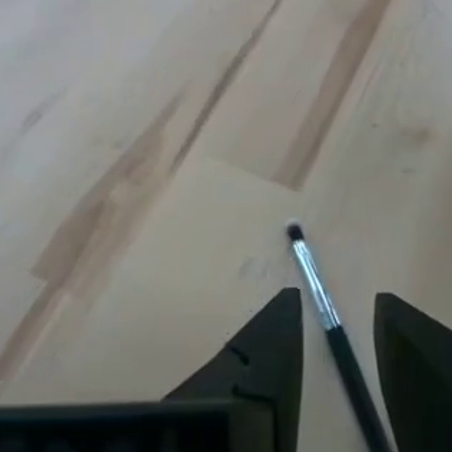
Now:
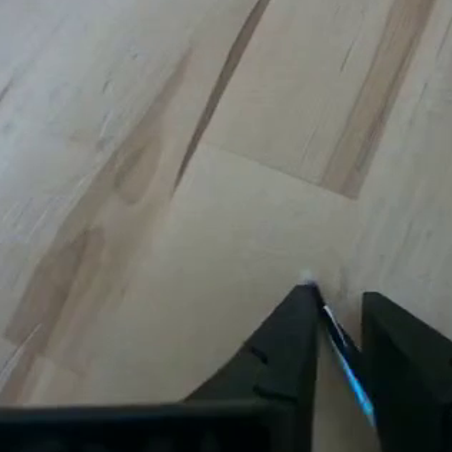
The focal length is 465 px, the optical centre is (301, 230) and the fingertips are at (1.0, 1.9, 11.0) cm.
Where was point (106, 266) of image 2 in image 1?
[116, 227]
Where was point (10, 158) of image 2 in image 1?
[49, 148]
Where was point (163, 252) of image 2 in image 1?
[158, 218]
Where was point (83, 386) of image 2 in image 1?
[90, 314]
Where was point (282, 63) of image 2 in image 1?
[252, 99]
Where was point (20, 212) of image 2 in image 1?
[53, 187]
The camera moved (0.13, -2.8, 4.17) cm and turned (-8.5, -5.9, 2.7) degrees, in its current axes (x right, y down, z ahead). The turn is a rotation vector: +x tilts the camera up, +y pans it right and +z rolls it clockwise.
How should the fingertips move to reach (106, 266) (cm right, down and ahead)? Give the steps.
Match in image 1: (116, 227)
Lens distortion: small
With the camera's turn undone = (116, 227) rotated by (8.5, 5.9, -2.7) degrees = (166, 166)
Disparity in y = 166 − 266 = -100 px
Pixels from centre = 166 − 230 = -64 px
Depth = (focal length × move down − pixels from centre × move ahead) / disparity = (465 × (-2.8) − (-64) × 4.17) / (-100) = (-1302 − (-266.88)) / (-100) = -1035.12 / (-100) = 10.4 cm
Right of the camera = (x − centre x) × depth / focal length = (106 − 301) × 10.4 / 465 = -4.4 cm
Down from the camera = (y − centre y) × depth / focal length = (266 − 230) × 10.4 / 465 = 0.8 cm
From the fingertips = (right, down, depth) − fingertips = (-4.4, 0.8, 10.4) − (1.0, 1.9, 11.0) = (-5.4, -1.1, -0.6) cm
Between the fingers? no
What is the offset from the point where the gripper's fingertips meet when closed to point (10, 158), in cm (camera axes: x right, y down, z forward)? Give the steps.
Match in image 1: (49, 148)
Lens distortion: small
With the camera's turn undone = (49, 148) rotated by (8.5, 5.9, -2.7) degrees = (95, 91)
Disparity in x = 95 − 10 = 85 px
Pixels from centre = 95 − 301 = -206 px
Depth = (focal length × move right − pixels from centre × move ahead) / disparity = (465 × 0.13 − (-206) × 4.17) / 85 = (60.45 − (-859.02)) / 85 = 919.47 / 85 = 10.8 cm
Right of the camera = (x − centre x) × depth / focal length = (10 − 301) × 10.8 / 465 = -6.8 cm
Down from the camera = (y − centre y) × depth / focal length = (158 − 230) × 10.8 / 465 = -1.7 cm
From the fingertips = (right, down, depth) − fingertips = (-6.8, -1.7, 10.8) − (1.0, 1.9, 11.0) = (-7.8, -3.6, -0.2) cm
Between the fingers? no
